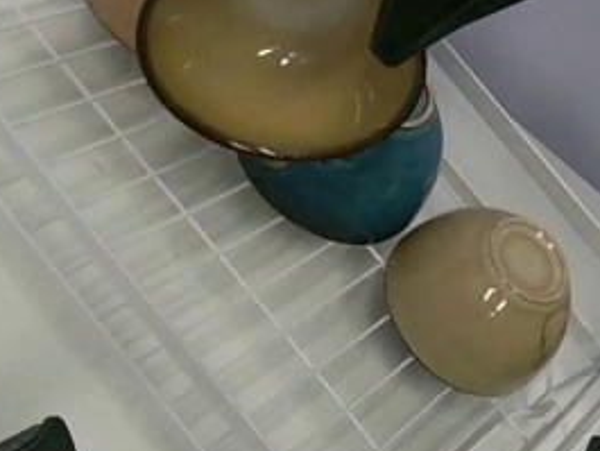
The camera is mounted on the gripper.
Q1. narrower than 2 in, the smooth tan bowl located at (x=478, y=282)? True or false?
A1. false

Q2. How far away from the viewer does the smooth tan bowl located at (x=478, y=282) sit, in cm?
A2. 46.4 cm

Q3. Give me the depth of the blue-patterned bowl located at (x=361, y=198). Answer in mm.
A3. 473 mm

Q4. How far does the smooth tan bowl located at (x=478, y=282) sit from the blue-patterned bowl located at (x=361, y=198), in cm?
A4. 7.7 cm

